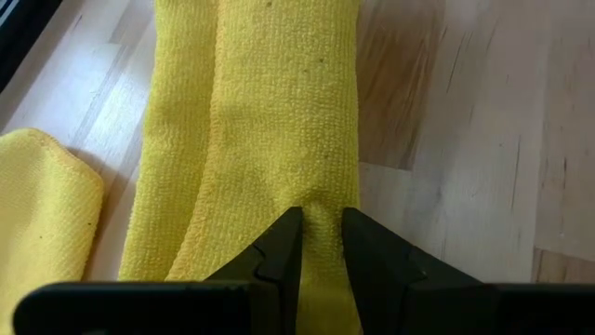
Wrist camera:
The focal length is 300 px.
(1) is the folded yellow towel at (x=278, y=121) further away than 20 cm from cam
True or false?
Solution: false
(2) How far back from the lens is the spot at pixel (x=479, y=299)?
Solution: roughly 3.9 cm
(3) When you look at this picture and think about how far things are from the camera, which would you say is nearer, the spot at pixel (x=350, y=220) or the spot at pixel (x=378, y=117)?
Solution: the spot at pixel (x=350, y=220)
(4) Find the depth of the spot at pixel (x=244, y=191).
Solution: roughly 12.2 cm
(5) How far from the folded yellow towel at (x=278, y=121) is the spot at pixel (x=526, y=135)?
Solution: roughly 9.7 cm
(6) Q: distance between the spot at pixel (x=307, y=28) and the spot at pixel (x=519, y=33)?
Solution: roughly 9.4 cm
